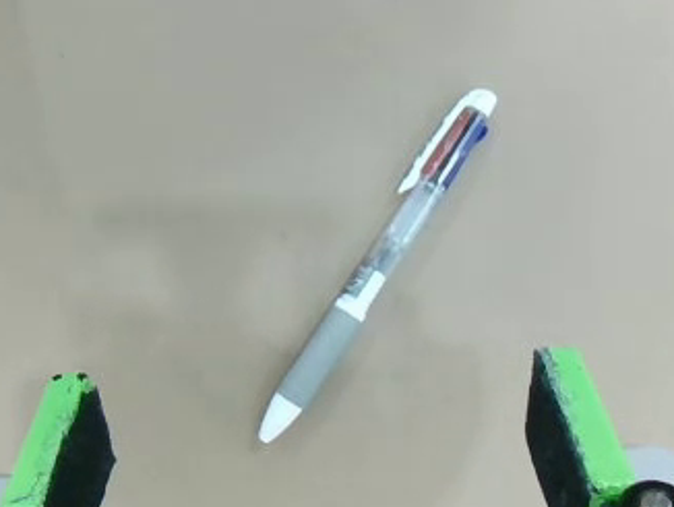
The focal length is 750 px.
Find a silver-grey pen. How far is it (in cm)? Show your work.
Location: (383, 267)
Edge pixels: (261, 439), (487, 90)
Size in pixels = sqrt((487 - 261)^2 + (439 - 90)^2) = 416 px
Real size: about 14.1 cm
Depth = focal length * real size / size in pixels = 750 * 14.1 / 416 = 25.4 cm
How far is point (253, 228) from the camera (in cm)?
24.7
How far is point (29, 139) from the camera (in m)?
0.239
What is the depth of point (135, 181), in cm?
24.3
